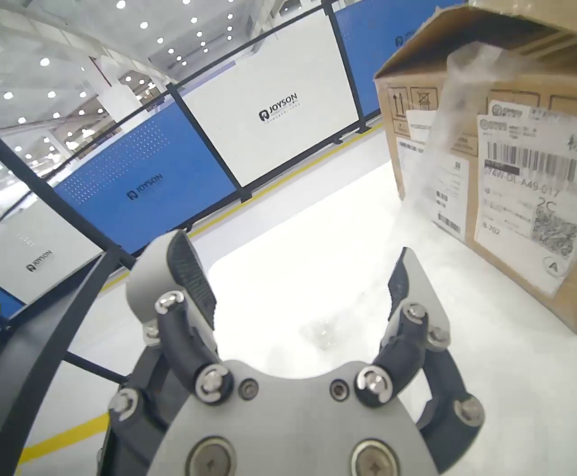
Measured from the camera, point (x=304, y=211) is 40.1 centimetres away.
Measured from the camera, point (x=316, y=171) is 203.5 centimetres away.
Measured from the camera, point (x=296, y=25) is 171.8 centimetres away.
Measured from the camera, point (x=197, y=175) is 217.6 centimetres away.
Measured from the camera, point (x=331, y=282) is 26.4 centimetres away.
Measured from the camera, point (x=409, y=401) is 15.4 centimetres away.
